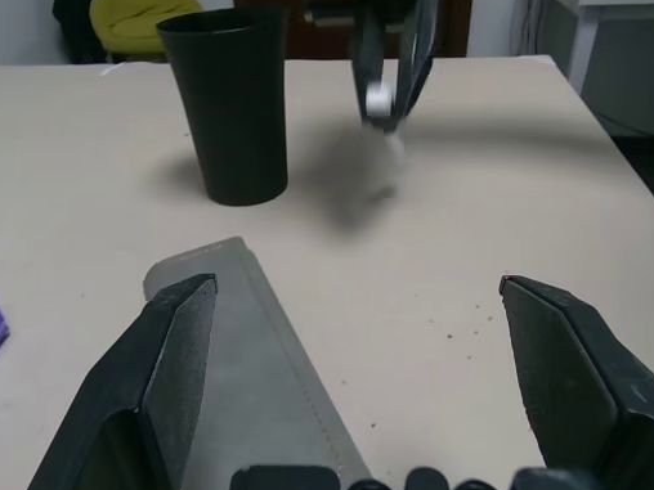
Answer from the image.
Relative to the camera, the spot at <256, 80> sits at a depth of 316 millimeters.
The Euclidean distance from the spot at <425, 30> to the spot at <561, 372> measures 242 millimeters.
Relative to the camera, the spot at <561, 372> sits at a depth of 94 millimeters.
In this image, the depth of the spot at <183, 398> is roughly 95 millimeters.
From the lens, the spot at <614, 381> is about 81 millimeters away.
When the spot at <500, 43> and the spot at <425, 30> are compared by distance to the camera, the closer is the spot at <425, 30>.
The camera is separated from the spot at <323, 481> by 61 millimeters.
